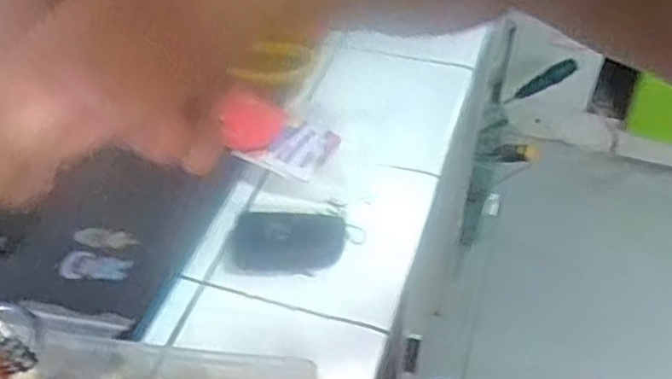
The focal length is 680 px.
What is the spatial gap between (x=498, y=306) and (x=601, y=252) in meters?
0.228

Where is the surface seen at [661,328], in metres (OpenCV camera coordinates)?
(0.640, 0.273, 1.344)

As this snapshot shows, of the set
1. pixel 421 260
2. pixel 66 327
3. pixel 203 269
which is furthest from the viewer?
pixel 421 260

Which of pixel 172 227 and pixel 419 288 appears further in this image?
pixel 419 288

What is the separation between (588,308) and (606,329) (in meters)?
0.055

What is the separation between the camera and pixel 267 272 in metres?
0.380

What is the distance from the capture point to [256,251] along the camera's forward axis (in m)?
0.384

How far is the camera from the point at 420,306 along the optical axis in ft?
4.015

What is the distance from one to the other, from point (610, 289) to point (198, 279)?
1168 millimetres

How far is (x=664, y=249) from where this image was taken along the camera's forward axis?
51.98 inches

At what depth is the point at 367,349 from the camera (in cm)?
34.8

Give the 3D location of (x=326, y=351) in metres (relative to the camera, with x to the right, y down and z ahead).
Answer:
(-0.005, 0.083, 0.352)

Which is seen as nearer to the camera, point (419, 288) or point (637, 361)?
point (419, 288)

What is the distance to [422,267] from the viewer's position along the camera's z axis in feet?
3.943

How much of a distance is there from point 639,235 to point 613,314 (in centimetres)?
17.4

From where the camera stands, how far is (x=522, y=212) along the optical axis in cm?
134.0

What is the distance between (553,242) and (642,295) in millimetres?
203

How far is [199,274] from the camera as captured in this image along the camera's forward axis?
0.379m

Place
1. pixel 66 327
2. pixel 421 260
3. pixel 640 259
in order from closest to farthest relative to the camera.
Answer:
pixel 66 327 < pixel 421 260 < pixel 640 259

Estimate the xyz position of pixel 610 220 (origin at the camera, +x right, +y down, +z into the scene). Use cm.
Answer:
(52.6, 6.0, 131.0)

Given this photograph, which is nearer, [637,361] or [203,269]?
[203,269]

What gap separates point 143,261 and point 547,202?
106.9 centimetres

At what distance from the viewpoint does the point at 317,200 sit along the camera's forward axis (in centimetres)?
41.5
